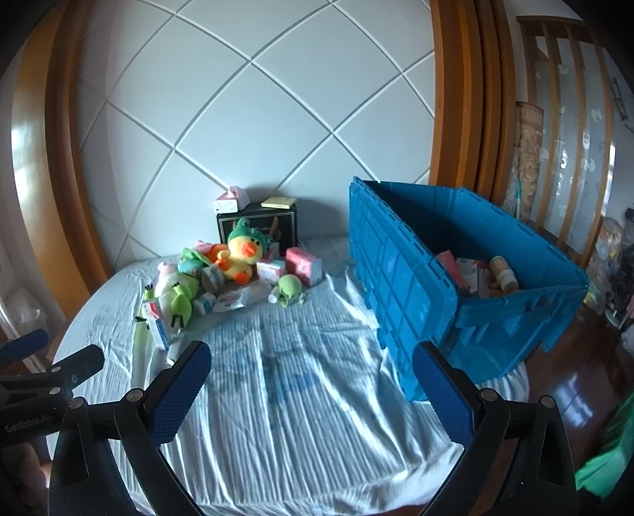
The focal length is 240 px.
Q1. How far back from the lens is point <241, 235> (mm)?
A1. It's roughly 698 mm from the lens.

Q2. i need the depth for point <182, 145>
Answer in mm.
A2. It's about 717 mm away.

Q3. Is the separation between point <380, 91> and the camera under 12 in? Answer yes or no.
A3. no

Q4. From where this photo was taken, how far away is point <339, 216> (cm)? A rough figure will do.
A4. Close to 101 cm.

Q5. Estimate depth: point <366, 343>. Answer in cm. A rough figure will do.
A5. I'd estimate 55 cm.

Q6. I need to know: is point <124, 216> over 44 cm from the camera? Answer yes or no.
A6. yes

